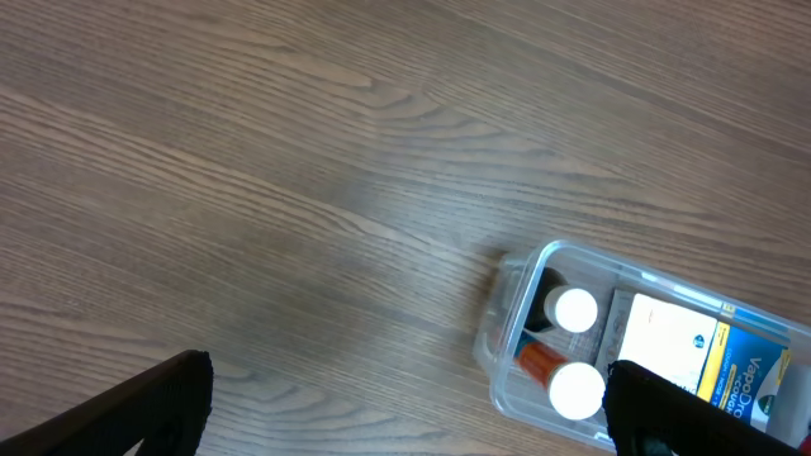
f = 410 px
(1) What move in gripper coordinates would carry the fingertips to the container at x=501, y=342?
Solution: right 71 mm; down 140 mm; forward 170 mm
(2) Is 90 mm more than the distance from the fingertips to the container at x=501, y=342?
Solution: no
